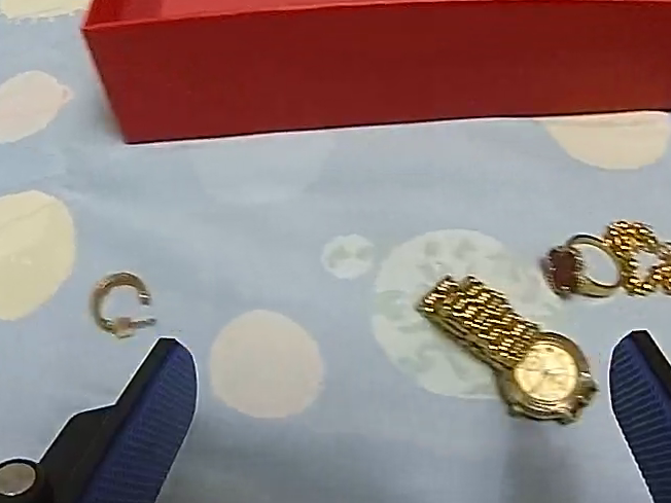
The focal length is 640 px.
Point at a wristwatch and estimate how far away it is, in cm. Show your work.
Pixel: (541, 370)
Opposite edges: (451, 277), (578, 416)
Size in the image = sqrt((578 - 451)**2 + (416 - 277)**2) = 188 px
Actual size ~ 4.9 cm
Distance from the camera = focal length * actual size / size in the image = 640 * 4.9 / 188 = 16.7 cm
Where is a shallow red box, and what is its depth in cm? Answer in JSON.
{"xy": [387, 3], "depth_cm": 16.6}
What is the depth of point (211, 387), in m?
0.149
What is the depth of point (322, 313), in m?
0.164
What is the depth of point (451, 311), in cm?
16.0
